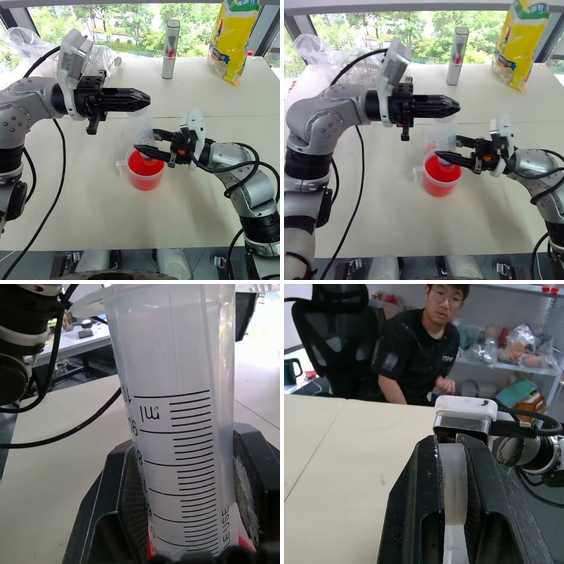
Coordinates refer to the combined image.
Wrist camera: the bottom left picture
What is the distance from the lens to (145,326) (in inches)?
2.64

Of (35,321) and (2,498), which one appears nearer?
(35,321)

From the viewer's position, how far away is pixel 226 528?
0.088 meters

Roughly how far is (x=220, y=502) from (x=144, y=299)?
64 millimetres

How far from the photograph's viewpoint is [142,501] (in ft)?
0.282

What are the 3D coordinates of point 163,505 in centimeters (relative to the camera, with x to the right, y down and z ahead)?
(0.8, 2.7, 8.4)

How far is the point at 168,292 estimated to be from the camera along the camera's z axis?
2.50 inches

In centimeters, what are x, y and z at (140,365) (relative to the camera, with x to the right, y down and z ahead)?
(0.0, -1.6, 7.1)

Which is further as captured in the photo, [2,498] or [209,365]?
[2,498]

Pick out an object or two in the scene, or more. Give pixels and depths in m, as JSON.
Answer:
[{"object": "syringe", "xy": [180, 442], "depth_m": 0.073}]

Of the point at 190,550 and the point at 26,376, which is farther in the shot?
the point at 26,376

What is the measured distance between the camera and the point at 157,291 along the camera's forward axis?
0.064 metres

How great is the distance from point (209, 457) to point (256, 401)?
0.412 m

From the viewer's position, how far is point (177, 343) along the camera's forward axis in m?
0.066

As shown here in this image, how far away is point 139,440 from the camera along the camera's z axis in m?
0.080

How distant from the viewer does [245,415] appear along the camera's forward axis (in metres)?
0.407
